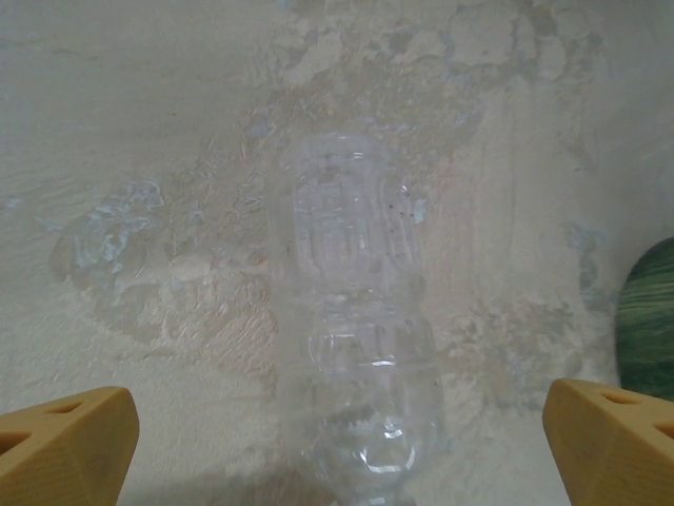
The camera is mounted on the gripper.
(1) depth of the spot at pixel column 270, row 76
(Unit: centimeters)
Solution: Depth: 22.7 cm.
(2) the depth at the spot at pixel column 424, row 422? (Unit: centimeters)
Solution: It's 19.5 cm away.
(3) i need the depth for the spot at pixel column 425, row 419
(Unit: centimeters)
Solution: It's about 19.6 cm away.
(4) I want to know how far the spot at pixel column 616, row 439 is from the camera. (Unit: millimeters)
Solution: 69 mm, roughly.
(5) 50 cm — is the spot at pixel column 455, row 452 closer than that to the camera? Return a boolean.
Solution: True
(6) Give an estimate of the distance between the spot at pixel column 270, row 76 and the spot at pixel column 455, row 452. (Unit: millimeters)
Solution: Somewhere around 217 mm.
